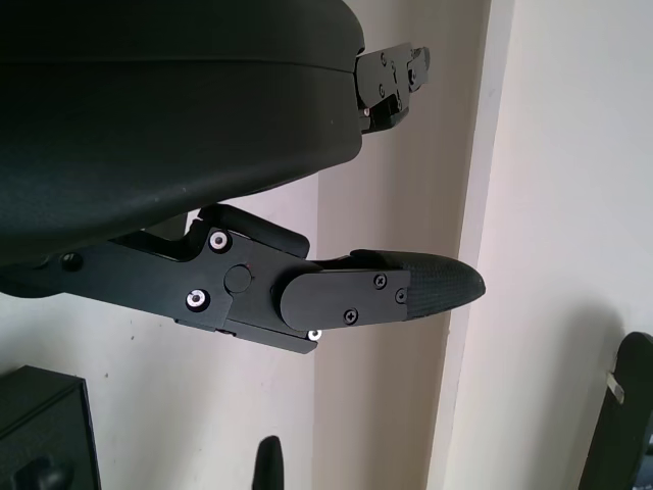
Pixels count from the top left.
Which one is closer to the lens, the spot at (91,349) or the spot at (381,430), in this image?

the spot at (91,349)

What's the camera depth reading for the spot at (348,400) in centimetres?

45.2 centimeters

The spot at (589,32) — depth in centimetres?

34.3 centimeters

Would you say the spot at (612,79) lies more than 18 centimeters from where the camera is?

yep

For this image, determine the depth of the spot at (632,119). Report lengths in centimetres.

36.6 centimeters

Give me the direct distance from the spot at (348,400) to the spot at (381,430). Report lengths in centimetres.

5.6 centimeters

